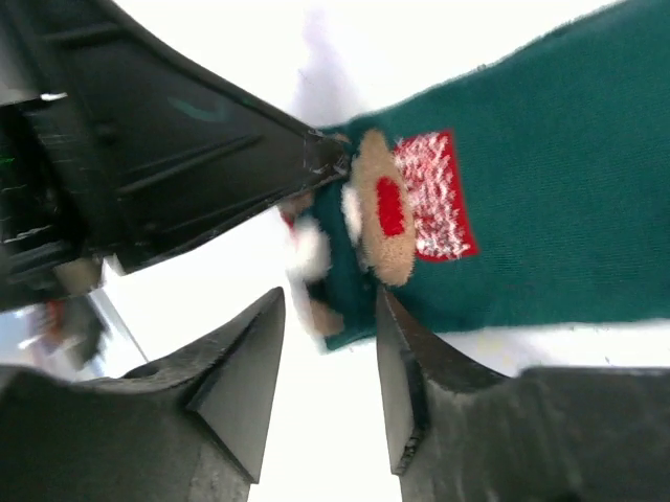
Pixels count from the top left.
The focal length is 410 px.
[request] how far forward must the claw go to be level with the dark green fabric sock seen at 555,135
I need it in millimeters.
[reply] 12 mm
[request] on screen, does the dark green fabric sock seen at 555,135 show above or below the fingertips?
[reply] Above
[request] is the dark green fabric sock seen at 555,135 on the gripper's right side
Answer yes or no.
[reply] Yes
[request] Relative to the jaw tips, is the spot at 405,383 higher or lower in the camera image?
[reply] Lower
